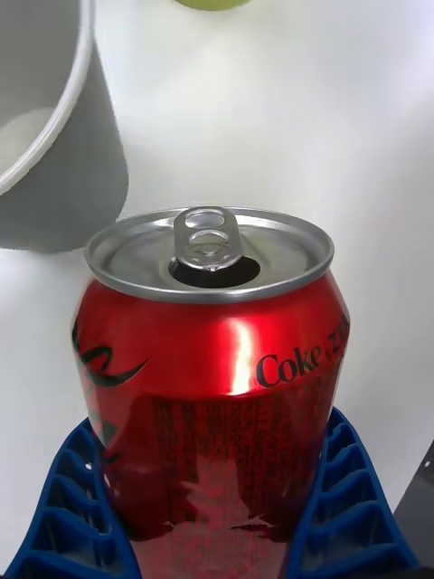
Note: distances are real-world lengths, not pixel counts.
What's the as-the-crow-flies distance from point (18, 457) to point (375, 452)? approximately 38.7 cm
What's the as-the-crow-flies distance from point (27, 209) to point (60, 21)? approximately 14.7 cm
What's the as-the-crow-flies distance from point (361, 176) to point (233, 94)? approximately 17.3 cm
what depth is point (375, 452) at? approximately 39.9 cm
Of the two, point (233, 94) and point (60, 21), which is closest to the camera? point (60, 21)
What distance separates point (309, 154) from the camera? approximately 40.4 cm
